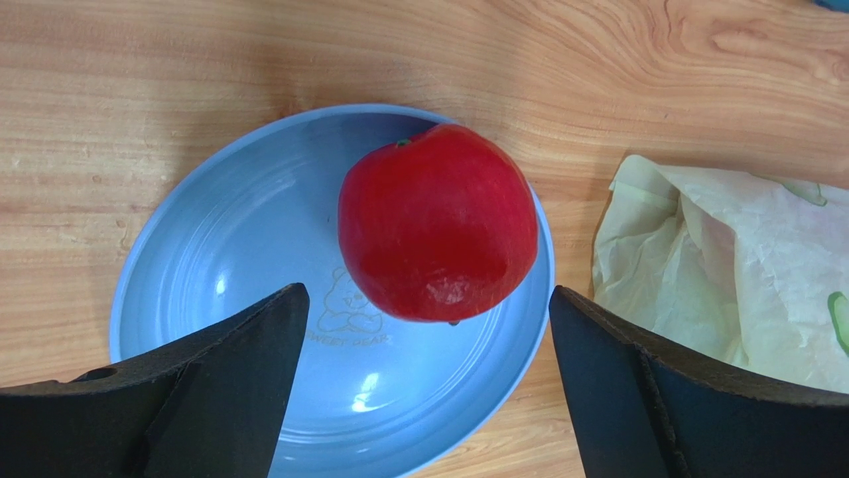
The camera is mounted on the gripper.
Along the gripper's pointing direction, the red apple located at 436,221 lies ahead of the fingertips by 1.3 centimeters.
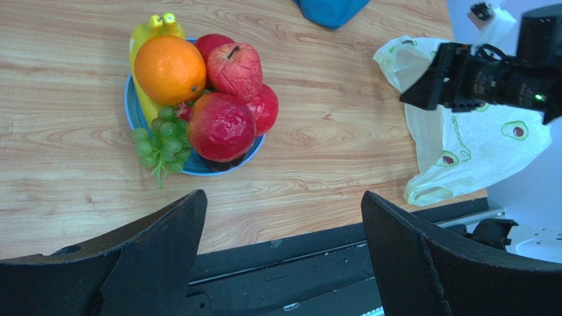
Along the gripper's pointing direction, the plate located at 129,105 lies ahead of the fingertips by 19.7 centimeters.
